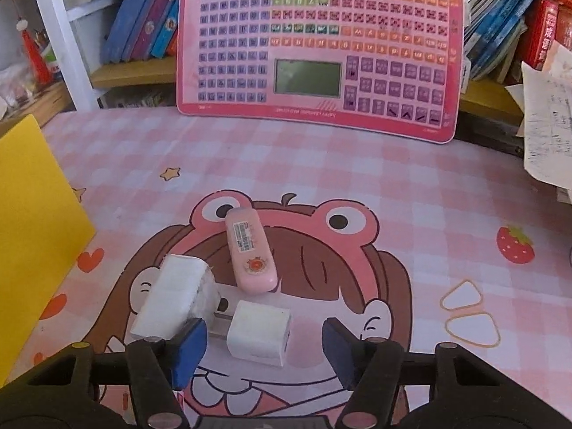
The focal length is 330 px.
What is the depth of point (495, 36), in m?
0.259
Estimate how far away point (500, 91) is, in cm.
29.2
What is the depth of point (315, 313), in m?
0.192
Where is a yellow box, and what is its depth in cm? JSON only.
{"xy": [5, 228], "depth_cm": 16.8}
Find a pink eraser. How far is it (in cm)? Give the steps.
Position in the image: (251, 257)
Edges: (231, 255), (268, 245)
Size in the image = sqrt((268 - 231)**2 + (255 - 245)**2) = 38 px
Physical size ~ 2.4 cm
Depth = focal length * physical size / size in the image = 330 * 2.4 / 38 = 20.8 cm
